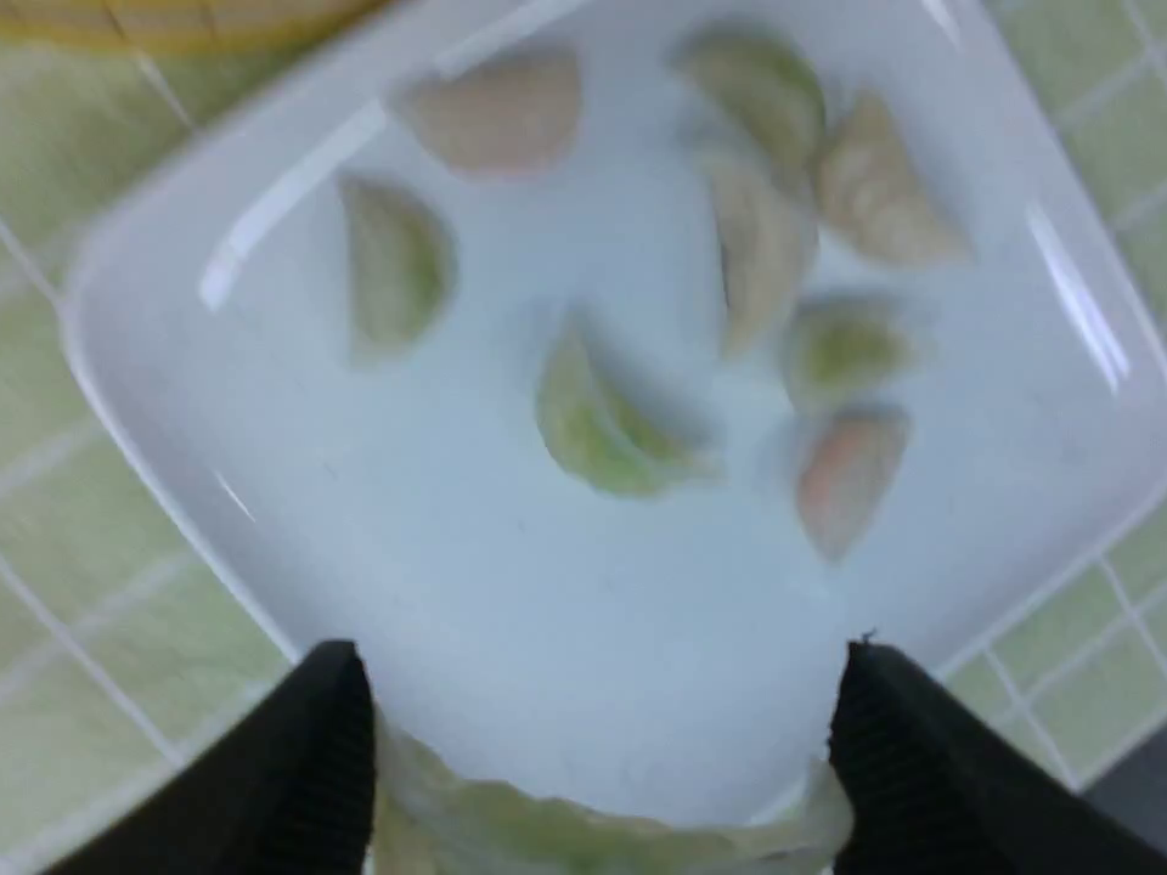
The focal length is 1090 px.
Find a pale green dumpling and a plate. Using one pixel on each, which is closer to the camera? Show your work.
Pale green dumpling: at (400, 241), depth: about 25.4 cm
Plate: at (601, 636), depth: about 28.9 cm
Comparison: 25.4 < 28.9
Closer: pale green dumpling
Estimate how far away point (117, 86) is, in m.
0.246
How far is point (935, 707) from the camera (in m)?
0.099
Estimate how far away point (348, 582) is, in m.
0.266
